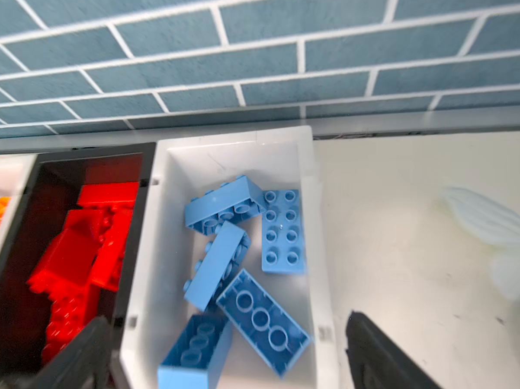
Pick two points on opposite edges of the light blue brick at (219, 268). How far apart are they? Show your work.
Real size ≈ 3.0 cm
Endpoints: (202, 259), (233, 276)
Size in pixels = √((233 − 202)² + (276 − 259)²) = 35 px
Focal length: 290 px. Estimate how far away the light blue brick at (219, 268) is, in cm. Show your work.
Distance from the camera = focal length × real size ÷ size in pixels = 290 × 3.0 ÷ 35 = 24.9 cm
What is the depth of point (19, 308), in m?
0.234
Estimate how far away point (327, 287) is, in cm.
16.5
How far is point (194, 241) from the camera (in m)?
0.276
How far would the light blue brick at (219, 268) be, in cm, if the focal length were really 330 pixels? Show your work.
Distance from the camera = focal length × real size ÷ size in pixels = 330 × 3.0 ÷ 35 = 28.3 cm
